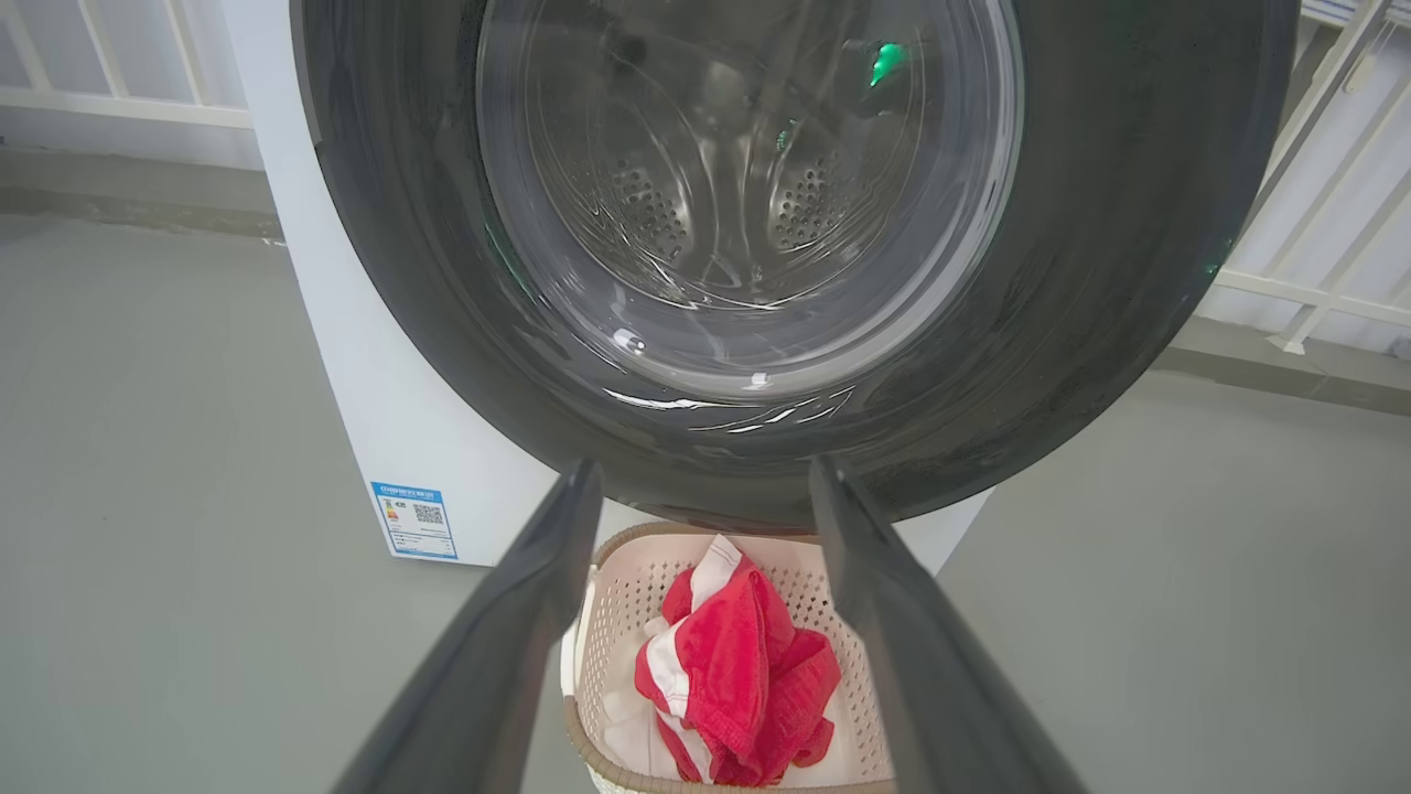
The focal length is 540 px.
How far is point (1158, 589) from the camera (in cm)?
79.1
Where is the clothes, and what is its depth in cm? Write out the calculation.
Position in the image: (729, 674)
Edges: (666, 746), (793, 625)
Span in pixels = √((793 − 666)² + (746 − 625)²) = 175 px
Physical span ≈ 15.5 cm
Depth = focal length × physical span / span in pixels = 540 × 15.5 / 175 = 47.8 cm
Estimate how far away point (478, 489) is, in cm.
52.0
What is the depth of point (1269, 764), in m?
0.592
